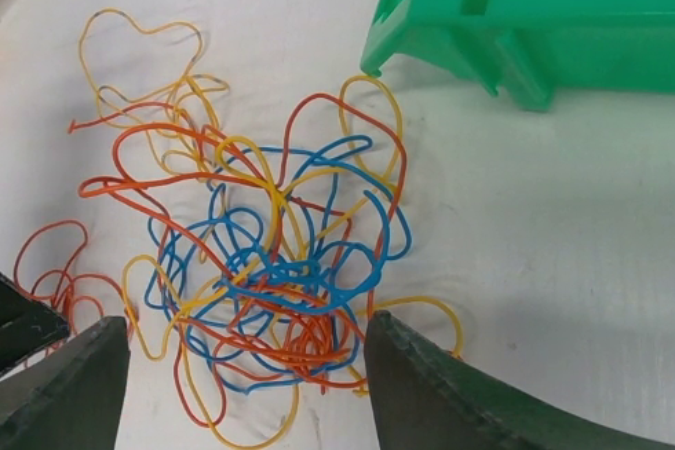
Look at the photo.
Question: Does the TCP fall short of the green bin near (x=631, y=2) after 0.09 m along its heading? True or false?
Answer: False

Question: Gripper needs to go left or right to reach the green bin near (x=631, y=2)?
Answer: Right

